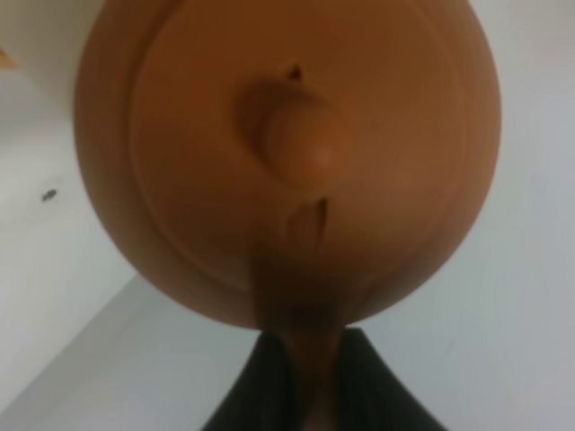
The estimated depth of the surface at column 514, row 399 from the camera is 17.2 inches.
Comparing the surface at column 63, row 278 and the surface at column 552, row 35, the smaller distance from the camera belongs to the surface at column 63, row 278.
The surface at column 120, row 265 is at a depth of 16.0 inches.
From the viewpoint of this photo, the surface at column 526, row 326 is 16.9 inches away.
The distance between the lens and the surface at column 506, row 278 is 16.9 inches.
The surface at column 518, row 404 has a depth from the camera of 17.1 inches.
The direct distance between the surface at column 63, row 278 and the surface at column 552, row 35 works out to 15.0 inches.
